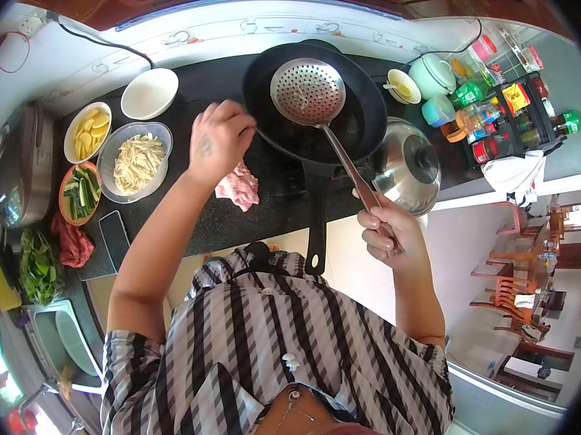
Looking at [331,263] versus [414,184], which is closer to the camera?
[414,184]

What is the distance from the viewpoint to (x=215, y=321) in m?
0.20

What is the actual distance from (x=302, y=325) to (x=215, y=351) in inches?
3.75

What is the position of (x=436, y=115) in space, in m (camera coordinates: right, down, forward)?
(0.552, -0.383, 0.638)

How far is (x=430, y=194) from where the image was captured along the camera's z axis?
66.0 cm

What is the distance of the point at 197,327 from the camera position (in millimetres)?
188

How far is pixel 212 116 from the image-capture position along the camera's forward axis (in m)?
0.27

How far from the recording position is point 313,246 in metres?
0.38

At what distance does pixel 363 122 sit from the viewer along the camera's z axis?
1.751 feet

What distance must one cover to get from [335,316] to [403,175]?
0.56 m

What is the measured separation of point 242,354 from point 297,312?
82 millimetres

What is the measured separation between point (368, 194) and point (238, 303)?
0.769 feet

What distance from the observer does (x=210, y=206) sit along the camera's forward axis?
0.52 m

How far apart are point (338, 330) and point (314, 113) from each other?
39.7cm

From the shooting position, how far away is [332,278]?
1.41 meters

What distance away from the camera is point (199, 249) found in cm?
50.4

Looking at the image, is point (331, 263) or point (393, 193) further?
point (331, 263)

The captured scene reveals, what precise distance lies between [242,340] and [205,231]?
371 mm

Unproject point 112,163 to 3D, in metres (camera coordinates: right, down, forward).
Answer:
(-0.454, -0.141, 0.424)

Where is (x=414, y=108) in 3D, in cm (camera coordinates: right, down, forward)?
(50.8, -44.3, 72.8)
